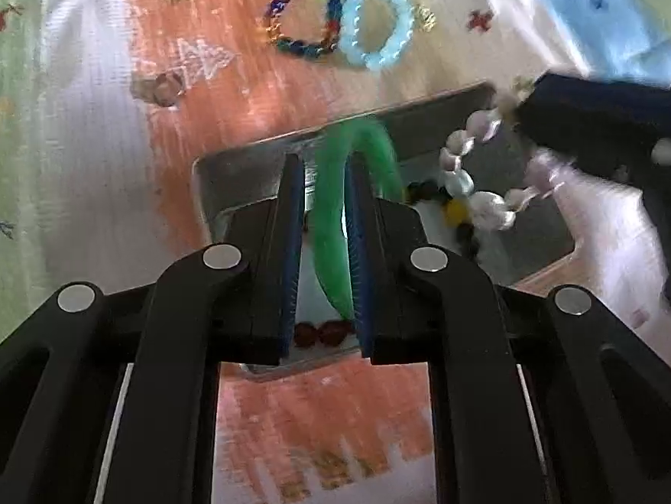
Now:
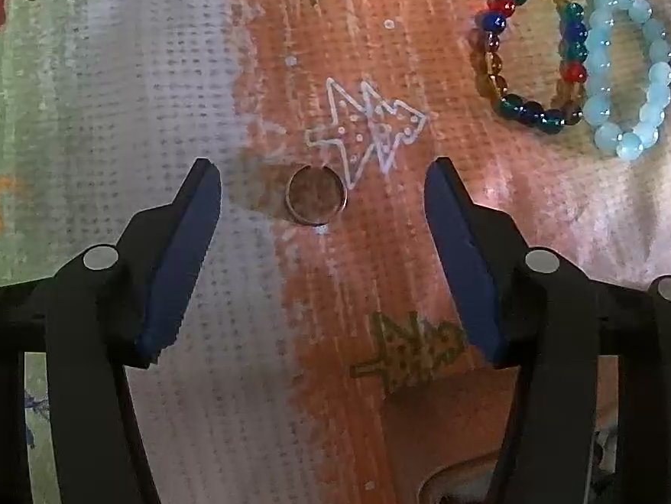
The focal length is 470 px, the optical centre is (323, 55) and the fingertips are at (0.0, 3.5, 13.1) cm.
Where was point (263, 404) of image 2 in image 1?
[137, 208]
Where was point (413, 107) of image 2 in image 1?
[226, 50]
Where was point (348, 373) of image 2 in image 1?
[185, 187]
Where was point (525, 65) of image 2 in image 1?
[299, 25]
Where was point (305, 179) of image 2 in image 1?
[164, 84]
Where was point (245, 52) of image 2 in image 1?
[136, 30]
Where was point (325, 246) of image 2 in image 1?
[173, 117]
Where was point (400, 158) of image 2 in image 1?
[217, 73]
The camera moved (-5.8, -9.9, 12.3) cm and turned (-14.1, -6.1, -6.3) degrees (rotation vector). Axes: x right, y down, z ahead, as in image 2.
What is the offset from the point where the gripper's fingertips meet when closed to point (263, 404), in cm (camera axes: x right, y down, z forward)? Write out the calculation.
Same point in image 1: (137, 208)
Lens distortion: too large to triangulate
Depth by eye: about 12.0 cm
Right of the camera: about -1.9 cm
Down from the camera: about 11.2 cm
Offset = (right, down, depth) - fingertips = (-1.9, 11.2, 12.0) - (0.0, 3.5, 13.1) = (-1.9, 7.7, -1.1) cm
Between the fingers? no
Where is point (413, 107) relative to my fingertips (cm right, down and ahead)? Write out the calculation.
Same point in image 1: (226, 50)
Lens distortion: small
With the camera's turn undone = (226, 50) rotated by (14.1, 6.1, 6.3) degrees = (282, -75)
Parallax in y = -75 - 107 = -182 px
Pixels from centre = -75 - 55 = -130 px
Depth = (focal length * move down - pixels from centre * move ahead) / parallax = (470 * (-9.9) - (-130) * 12.3) / (-182) = (-4653 - (-1599)) / (-182) = -3054 / (-182) = 16.8 cm
Right of the camera = (x - centre x) * depth / focal length = (413 - 323) * 16.8 / 470 = 3.2 cm
Down from the camera = (y - centre y) * depth / focal length = (107 - 55) * 16.8 / 470 = 1.9 cm
Offset = (right, down, depth) - fingertips = (3.2, 1.9, 16.8) - (0.0, 3.5, 13.1) = (3.2, -1.6, 3.7) cm
Between the fingers? no
